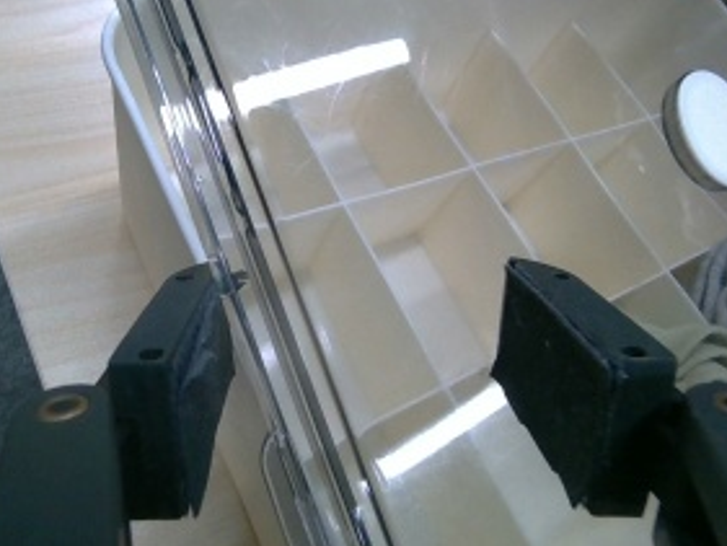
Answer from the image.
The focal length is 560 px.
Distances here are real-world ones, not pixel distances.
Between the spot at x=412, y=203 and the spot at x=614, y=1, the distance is 0.174 m.
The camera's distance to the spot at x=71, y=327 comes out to 0.177 m.
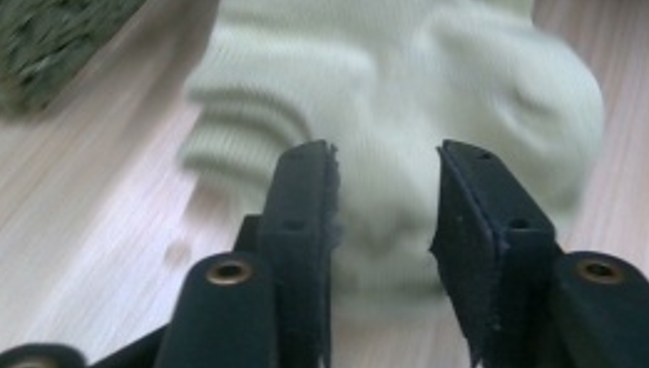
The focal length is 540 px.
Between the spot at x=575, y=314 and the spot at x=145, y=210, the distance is 0.102 m.
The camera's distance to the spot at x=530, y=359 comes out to 0.078 m.
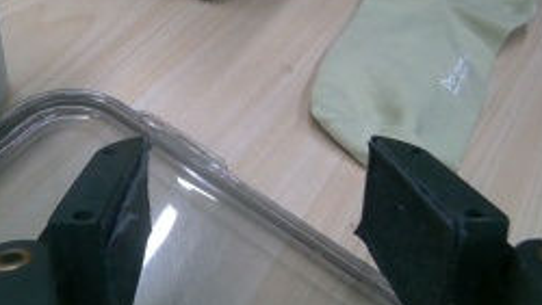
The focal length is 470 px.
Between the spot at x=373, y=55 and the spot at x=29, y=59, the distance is 0.159 m.
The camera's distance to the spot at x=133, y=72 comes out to 0.195 m.
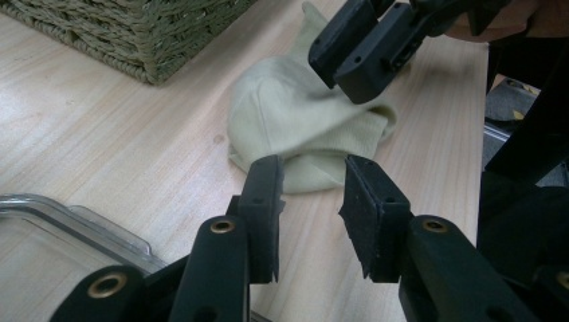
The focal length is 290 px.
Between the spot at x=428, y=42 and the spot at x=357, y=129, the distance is 0.183 m.
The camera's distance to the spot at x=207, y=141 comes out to 0.161 m.
